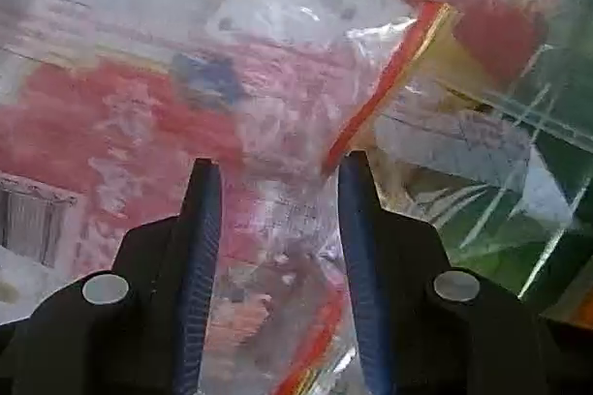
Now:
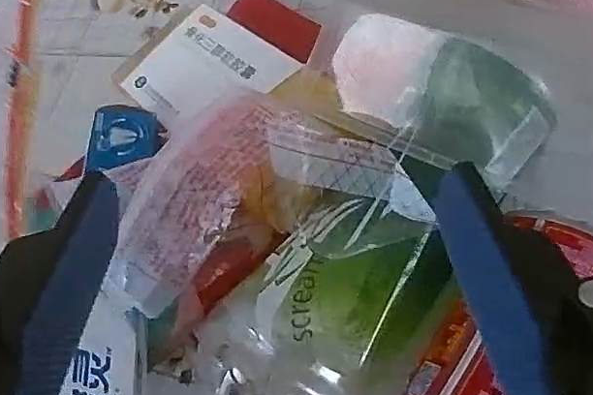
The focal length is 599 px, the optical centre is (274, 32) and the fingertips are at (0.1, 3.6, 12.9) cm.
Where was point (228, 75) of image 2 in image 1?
[325, 17]
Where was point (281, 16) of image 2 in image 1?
out of view
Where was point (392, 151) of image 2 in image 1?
[525, 126]
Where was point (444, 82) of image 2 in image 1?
[585, 40]
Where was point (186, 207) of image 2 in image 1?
[281, 177]
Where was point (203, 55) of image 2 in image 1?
out of view
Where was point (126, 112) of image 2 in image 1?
[209, 58]
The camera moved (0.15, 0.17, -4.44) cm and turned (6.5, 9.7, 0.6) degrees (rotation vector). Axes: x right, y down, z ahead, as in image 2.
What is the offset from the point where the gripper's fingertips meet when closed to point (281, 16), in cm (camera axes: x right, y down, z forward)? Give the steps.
Match in image 1: out of view, so can't triangulate
Estimated depth ≈ 36.3 cm
Right of the camera = (x - centre x) · depth / focal length = (281 - 274) · 36.3 / 599 = 0.4 cm
Down from the camera = (y - centre y) · depth / focal length = (16 - 32) · 36.3 / 599 = -1.0 cm
From the fingertips = (right, down, depth) - fingertips = (0.4, -1.0, 36.3) - (0.1, 3.6, 12.9) = (0.3, -4.6, 23.4) cm
Between the fingers? no
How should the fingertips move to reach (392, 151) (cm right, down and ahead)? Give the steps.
Match in image 1: (525, 126)
Lens distortion: large, but it has little effect on this depth
Corrected for the turn = (525, 126) rotated by (-6.5, -9.7, -0.6) degrees = (418, 188)
Parallax in y = 188 - 151 = 37 px
Pixels from centre = 188 - 32 = 156 px
Depth = (focal length · move down - pixels from centre · move ahead) / parallax = (599 · 0.17 - 156 · (-4.44)) / 37 = (101.83 - (-692.64)) / 37 = 794.47 / 37 = 21.5 cm
Right of the camera ≈ 4.4 cm
Down from the camera ≈ 4.4 cm
From the fingertips = (right, down, depth) - fingertips = (4.4, 4.4, 21.5) - (0.1, 3.6, 12.9) = (4.3, 0.8, 8.6) cm
Between the fingers? no
